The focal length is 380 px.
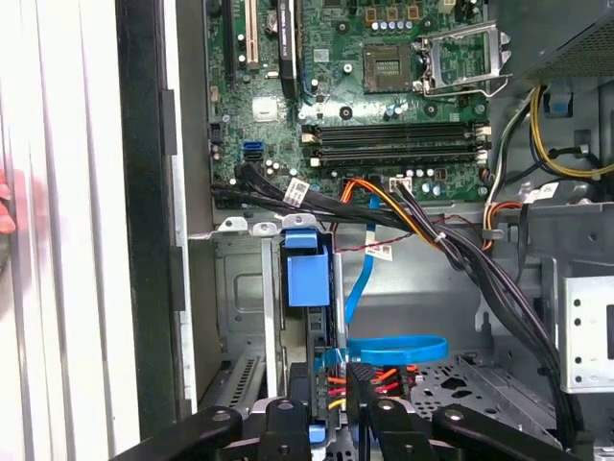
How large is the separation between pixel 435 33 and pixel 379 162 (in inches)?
4.94

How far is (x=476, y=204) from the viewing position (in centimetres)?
34.0

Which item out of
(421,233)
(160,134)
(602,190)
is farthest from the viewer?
(602,190)

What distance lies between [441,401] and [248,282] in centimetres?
18.5

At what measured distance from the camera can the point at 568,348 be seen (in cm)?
19.4

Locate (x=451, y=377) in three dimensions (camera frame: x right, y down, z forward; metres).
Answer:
(0.124, 0.121, 0.320)

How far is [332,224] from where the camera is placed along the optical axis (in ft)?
0.935

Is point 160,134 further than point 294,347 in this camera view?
No

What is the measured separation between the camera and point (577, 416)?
0.698 ft

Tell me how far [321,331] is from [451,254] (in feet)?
0.424

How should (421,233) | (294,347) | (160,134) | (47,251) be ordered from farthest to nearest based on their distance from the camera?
1. (47,251)
2. (421,233)
3. (294,347)
4. (160,134)

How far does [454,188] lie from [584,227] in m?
0.122

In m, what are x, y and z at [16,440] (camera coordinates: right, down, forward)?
(-0.274, 0.196, 0.360)

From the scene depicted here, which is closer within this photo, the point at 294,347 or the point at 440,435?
the point at 440,435

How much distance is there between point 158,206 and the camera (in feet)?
0.586

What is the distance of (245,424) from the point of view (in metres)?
0.112

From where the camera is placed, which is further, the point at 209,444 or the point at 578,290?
the point at 578,290

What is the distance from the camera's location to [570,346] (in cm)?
19.4

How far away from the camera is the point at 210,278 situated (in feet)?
1.060

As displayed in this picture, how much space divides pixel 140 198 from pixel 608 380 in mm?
252

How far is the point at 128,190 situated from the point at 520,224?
10.09 inches

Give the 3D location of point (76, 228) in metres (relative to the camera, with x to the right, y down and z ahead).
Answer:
(-0.214, -0.006, 0.354)

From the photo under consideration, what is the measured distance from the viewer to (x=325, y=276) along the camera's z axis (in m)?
0.196
